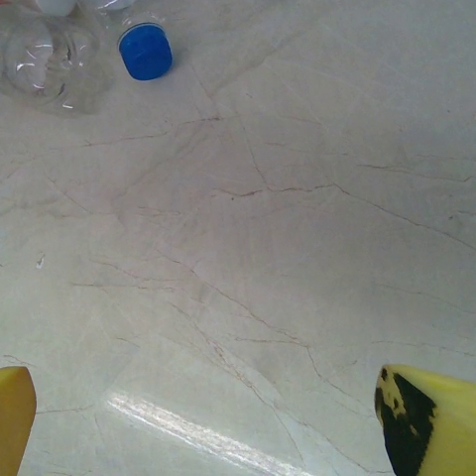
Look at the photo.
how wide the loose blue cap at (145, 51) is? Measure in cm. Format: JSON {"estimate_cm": 3.0}
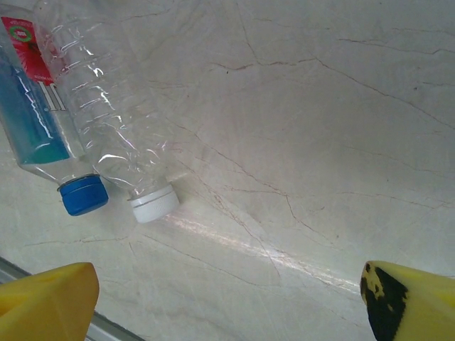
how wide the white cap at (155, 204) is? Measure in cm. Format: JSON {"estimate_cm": 1.8}
